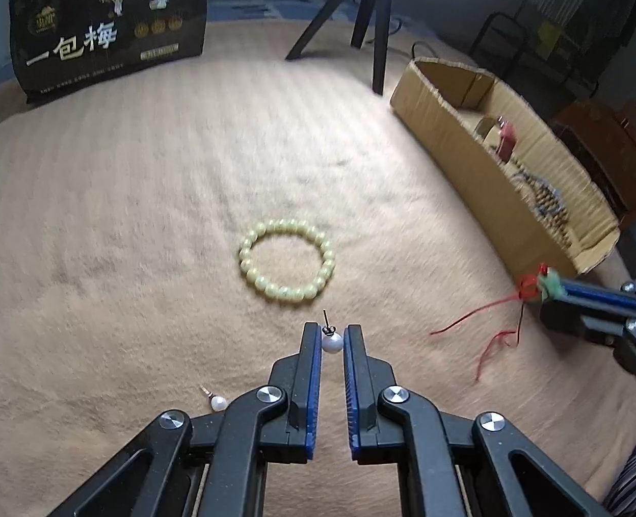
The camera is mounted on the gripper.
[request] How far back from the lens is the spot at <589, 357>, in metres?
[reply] It's roughly 0.217 metres from the lens.
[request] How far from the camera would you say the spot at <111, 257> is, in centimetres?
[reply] The camera is 17.5 centimetres from the spot at <111, 257>.
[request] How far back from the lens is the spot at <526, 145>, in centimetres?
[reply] Its depth is about 31.7 centimetres.
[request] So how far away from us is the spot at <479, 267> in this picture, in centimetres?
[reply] Roughly 23.2 centimetres from the viewpoint.
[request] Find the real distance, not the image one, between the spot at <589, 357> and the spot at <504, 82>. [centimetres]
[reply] roughly 193.0 centimetres
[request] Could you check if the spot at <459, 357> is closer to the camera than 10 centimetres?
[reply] No.
